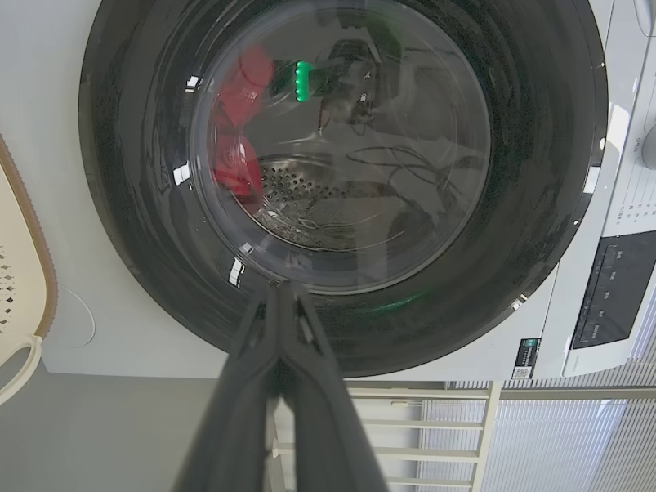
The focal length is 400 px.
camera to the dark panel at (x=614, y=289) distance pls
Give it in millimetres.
440 mm
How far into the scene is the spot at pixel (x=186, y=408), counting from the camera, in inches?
41.3 in
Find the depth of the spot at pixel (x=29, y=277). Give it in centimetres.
39.7 cm
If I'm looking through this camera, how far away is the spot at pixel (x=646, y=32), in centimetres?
32.1 cm
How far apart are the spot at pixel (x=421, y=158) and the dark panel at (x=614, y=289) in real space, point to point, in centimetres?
24.7 cm
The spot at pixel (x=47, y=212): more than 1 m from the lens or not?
nope
